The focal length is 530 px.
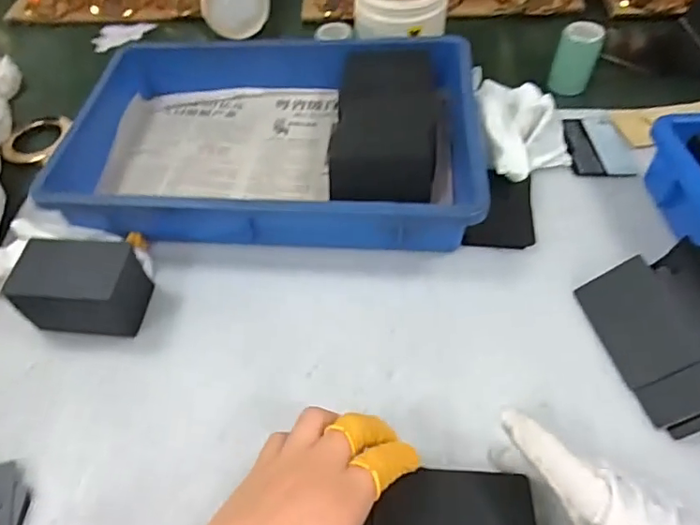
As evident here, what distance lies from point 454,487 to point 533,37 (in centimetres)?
57.7

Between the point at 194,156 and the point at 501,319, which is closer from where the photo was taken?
the point at 501,319

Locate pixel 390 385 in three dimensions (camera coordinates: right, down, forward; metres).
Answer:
(0.028, 0.088, 0.382)

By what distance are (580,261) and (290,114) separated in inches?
12.47

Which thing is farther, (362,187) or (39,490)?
(362,187)

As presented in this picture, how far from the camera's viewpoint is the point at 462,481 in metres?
0.321

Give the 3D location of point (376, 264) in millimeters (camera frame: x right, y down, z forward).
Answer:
(22, 2, 450)

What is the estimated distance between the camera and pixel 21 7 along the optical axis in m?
0.690

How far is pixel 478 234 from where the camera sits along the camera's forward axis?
1.506 feet

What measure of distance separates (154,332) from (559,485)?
0.299 m

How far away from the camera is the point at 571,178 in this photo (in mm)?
502

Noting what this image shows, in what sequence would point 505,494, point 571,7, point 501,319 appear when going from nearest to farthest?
point 505,494, point 501,319, point 571,7

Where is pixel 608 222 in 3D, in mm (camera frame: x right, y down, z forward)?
(217, -34, 467)

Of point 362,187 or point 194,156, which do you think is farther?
point 194,156

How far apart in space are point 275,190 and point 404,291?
0.525 feet

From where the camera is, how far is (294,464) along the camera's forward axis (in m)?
0.266

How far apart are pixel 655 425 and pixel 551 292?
112 mm

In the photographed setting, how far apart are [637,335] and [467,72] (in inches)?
10.65

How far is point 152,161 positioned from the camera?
19.86 inches

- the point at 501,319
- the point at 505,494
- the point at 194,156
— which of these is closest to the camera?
the point at 505,494

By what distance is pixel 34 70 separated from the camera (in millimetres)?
717

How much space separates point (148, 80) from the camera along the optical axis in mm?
559

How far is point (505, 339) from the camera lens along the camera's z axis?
40.2 cm
